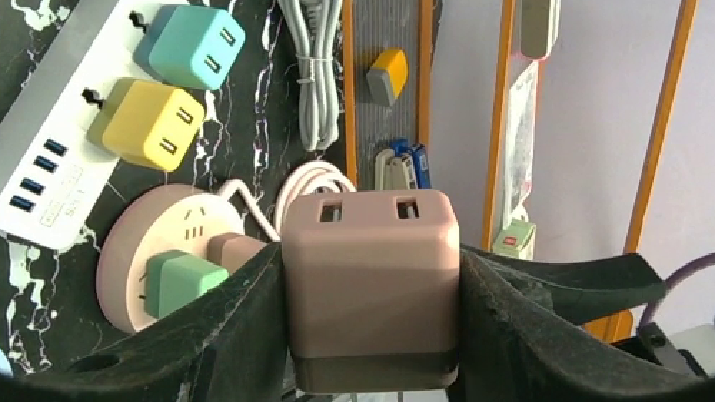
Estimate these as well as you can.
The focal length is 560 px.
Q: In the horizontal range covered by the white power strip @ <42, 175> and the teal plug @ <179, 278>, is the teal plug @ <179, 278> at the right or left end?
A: right
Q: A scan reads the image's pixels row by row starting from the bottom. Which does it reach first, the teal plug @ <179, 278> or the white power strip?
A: the teal plug
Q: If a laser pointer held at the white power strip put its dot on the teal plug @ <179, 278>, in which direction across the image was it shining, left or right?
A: right
